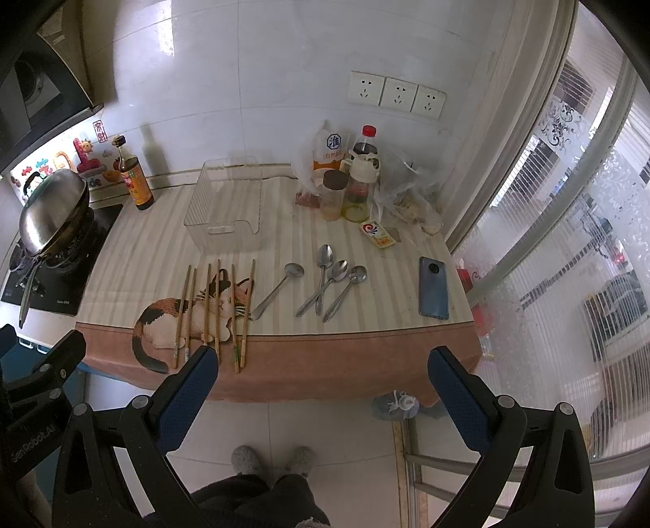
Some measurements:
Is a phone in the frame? yes
